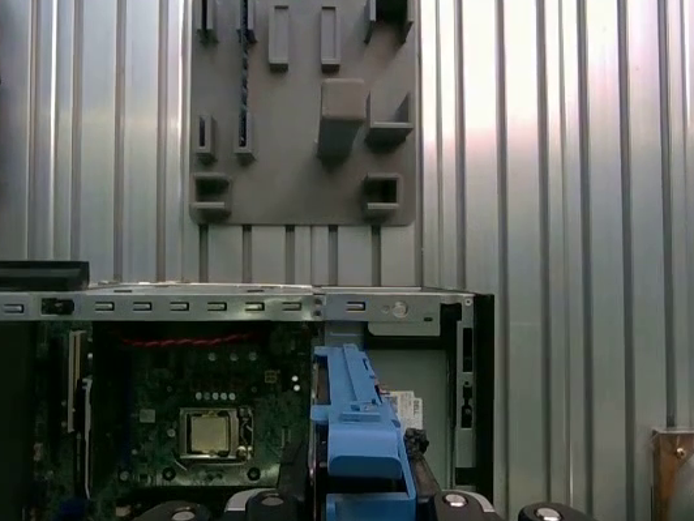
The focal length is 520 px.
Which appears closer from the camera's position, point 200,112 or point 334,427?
point 334,427

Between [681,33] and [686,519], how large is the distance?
0.448 m

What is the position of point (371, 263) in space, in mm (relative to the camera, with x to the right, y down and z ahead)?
(22, 2, 480)

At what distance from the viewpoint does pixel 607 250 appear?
496mm

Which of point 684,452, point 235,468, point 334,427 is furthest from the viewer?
point 684,452

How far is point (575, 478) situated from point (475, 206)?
0.886ft

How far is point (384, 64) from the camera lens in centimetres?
47.8

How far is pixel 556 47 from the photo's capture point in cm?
49.9

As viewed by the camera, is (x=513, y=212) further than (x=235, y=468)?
Yes

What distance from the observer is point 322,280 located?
475mm

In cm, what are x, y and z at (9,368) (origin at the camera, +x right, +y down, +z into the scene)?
(-27.0, 8.7, 39.8)

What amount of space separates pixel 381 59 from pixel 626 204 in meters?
0.268

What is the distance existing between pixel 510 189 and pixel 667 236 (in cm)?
15.6

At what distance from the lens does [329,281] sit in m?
0.476

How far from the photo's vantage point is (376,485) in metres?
0.127

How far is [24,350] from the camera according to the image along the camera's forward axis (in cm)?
42.7

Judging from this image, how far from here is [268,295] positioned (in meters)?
0.304

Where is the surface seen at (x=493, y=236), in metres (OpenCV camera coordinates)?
(0.136, -0.022, 0.489)

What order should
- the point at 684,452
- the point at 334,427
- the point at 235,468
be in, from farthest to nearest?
the point at 684,452 > the point at 235,468 > the point at 334,427

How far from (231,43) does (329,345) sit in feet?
1.001

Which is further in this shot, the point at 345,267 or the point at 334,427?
the point at 345,267

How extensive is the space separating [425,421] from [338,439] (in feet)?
0.668

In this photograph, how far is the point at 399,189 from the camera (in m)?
0.439
